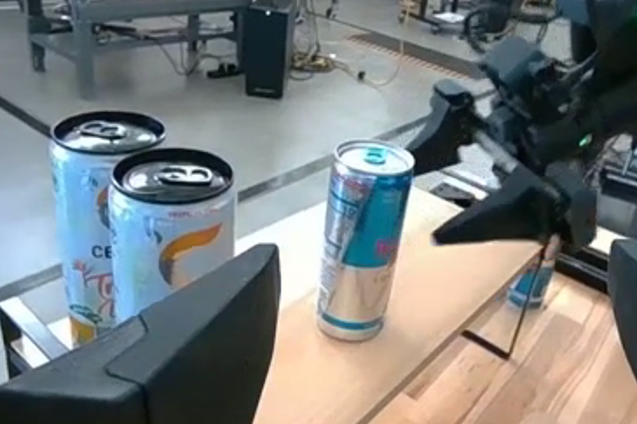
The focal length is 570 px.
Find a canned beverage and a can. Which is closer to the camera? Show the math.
Canned beverage: pixel (171, 198), depth ≈ 24.1 cm
Can: pixel (374, 166), depth ≈ 33.9 cm
Comparison: 24.1 < 33.9
Answer: canned beverage
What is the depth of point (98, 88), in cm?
337.9
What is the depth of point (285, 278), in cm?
45.4
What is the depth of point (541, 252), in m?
0.575
